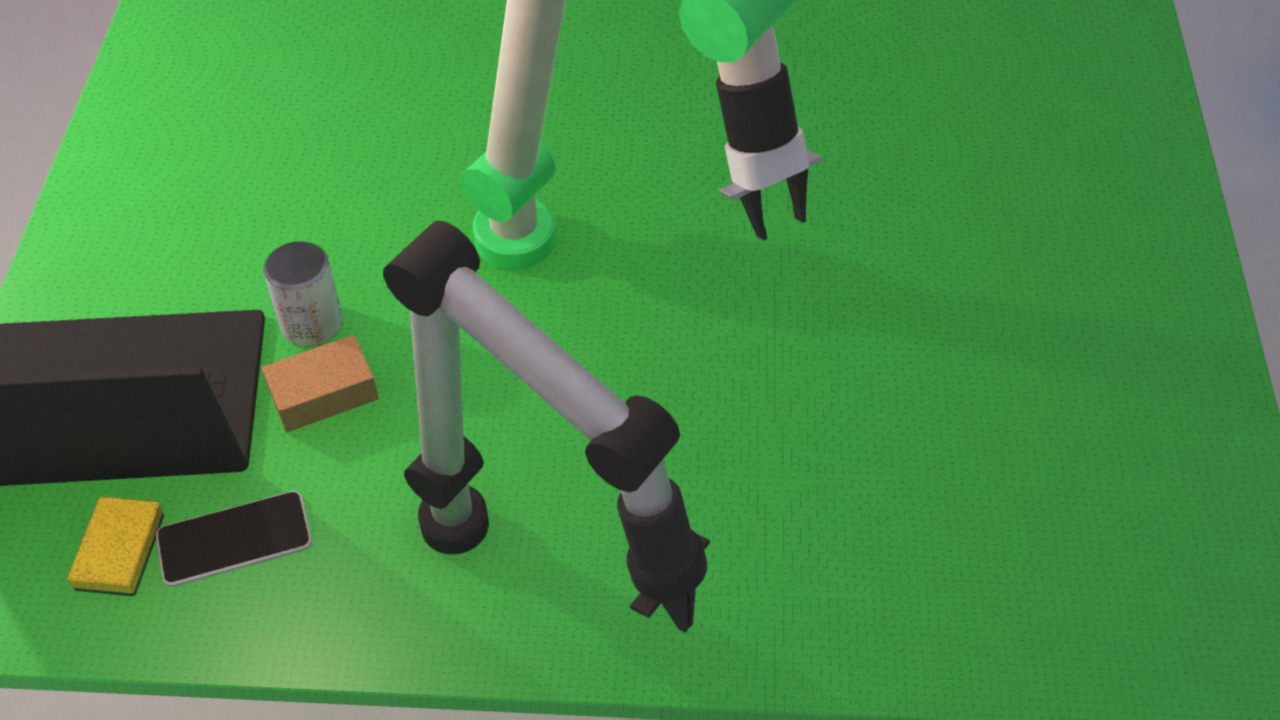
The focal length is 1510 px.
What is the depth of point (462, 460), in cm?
150.5
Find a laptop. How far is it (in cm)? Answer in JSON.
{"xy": [132, 404], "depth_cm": 152.2}
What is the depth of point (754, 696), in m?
1.497
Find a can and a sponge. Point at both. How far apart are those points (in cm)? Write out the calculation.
Can: pixel (303, 293), depth ~ 169.8 cm
Sponge: pixel (116, 546), depth ~ 157.9 cm
Offset in the image plane ~ 31.9 cm
Depth offset = 169.8 - 157.9 = 11.9 cm
Distance = sqrt(offset in the image plane**2 + depth offset**2) = sqrt(31.9**2 + 11.9**2) = 34.0 cm
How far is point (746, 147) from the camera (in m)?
1.468
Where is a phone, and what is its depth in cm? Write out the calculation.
Pixel: (233, 538)
Opposite edges: (160, 558), (306, 519)
Apparent size = sqrt((306 - 160)**2 + (558 - 519)**2) = 151 px
Real size ~ 15.5 cm
Depth = focal length * real size / apparent size = 1510 * 15.5 / 151 = 155.0 cm
